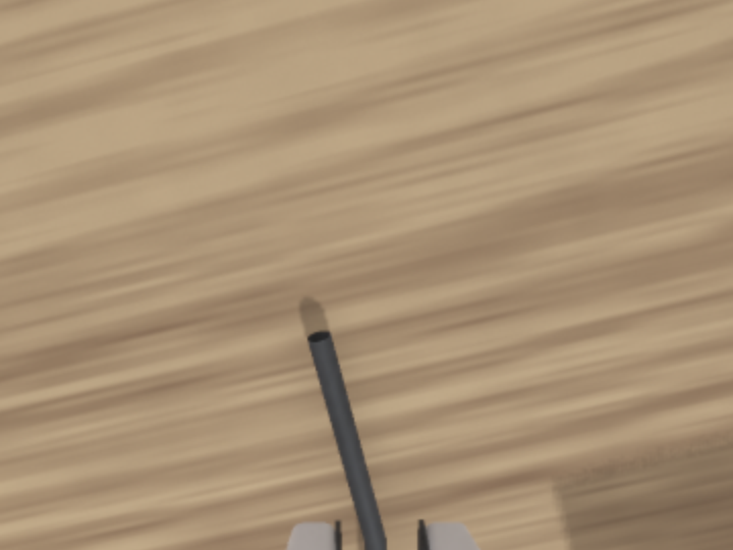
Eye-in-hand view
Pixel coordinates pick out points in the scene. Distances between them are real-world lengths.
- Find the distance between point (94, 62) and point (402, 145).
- Roughly 0.062 m.
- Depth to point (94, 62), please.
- Roughly 0.185 m.
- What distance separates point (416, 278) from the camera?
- Roughly 0.204 m.
